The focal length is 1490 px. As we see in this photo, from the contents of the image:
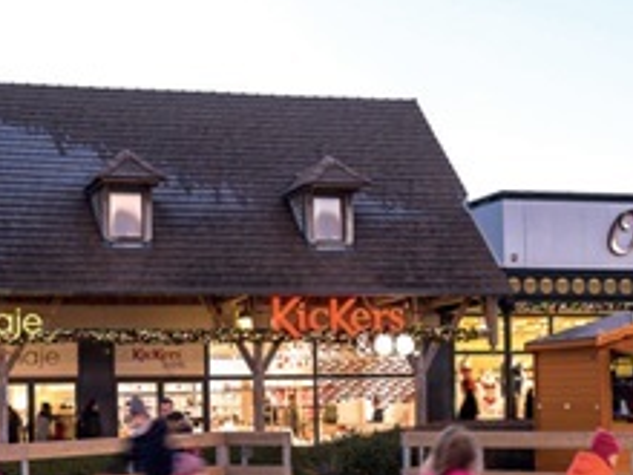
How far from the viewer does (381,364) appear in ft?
95.9

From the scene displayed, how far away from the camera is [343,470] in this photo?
22.2 metres

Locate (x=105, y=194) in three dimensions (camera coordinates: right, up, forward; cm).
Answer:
(-372, 76, 2614)

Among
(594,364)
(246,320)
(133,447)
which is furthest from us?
(246,320)

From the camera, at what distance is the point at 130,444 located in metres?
13.2

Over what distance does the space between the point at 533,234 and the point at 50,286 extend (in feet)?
36.2

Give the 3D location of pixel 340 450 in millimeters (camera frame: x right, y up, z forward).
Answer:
(366, -3209, 22479)

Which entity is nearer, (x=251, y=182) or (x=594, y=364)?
(x=594, y=364)

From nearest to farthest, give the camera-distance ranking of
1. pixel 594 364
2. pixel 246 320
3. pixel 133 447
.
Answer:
1. pixel 133 447
2. pixel 594 364
3. pixel 246 320

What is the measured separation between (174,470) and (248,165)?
58.0ft

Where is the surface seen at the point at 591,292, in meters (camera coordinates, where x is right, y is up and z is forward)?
(5.68, -1.15, 31.50)

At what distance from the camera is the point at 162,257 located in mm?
26056

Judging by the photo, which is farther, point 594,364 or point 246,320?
point 246,320

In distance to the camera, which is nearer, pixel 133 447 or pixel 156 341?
pixel 133 447

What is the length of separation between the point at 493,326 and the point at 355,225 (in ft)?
10.5

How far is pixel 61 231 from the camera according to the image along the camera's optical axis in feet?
84.6

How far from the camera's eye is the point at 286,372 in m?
28.6

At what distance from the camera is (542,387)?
23684 mm

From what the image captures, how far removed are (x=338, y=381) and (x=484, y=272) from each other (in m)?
3.60

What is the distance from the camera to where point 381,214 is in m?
28.5

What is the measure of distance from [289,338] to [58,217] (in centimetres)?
463

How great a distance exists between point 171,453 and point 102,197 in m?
15.1

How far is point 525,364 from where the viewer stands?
107ft
